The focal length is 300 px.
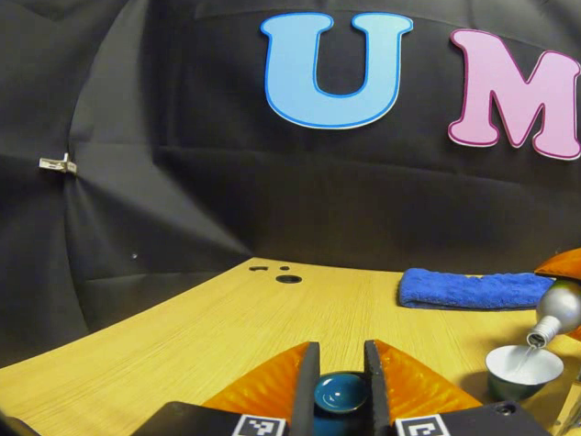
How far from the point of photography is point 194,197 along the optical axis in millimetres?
687

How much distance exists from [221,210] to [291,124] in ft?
0.93

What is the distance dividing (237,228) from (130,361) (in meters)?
0.48

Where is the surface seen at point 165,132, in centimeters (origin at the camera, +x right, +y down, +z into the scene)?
(-31.6, -23.0, 64.5)

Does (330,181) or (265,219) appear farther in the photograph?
(265,219)

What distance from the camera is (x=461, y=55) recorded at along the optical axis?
0.46 meters

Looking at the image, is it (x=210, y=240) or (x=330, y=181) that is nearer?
(x=330, y=181)

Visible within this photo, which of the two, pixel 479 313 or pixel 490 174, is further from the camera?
pixel 490 174

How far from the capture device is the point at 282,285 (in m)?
0.57

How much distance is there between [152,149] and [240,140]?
228 mm

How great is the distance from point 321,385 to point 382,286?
0.50 metres

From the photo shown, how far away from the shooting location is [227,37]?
56.0 centimetres

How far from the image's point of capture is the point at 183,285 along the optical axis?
0.68m

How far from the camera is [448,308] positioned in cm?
43.0

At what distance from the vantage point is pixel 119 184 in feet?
1.93

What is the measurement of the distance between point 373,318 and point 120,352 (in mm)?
361

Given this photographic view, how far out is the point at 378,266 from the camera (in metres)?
0.64

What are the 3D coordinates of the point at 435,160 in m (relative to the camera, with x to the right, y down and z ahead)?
(0.299, -0.137, 0.539)

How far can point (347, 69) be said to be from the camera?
0.53 metres

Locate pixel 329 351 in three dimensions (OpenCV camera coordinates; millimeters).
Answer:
(41, 183, 317)

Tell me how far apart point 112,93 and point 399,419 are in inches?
29.68
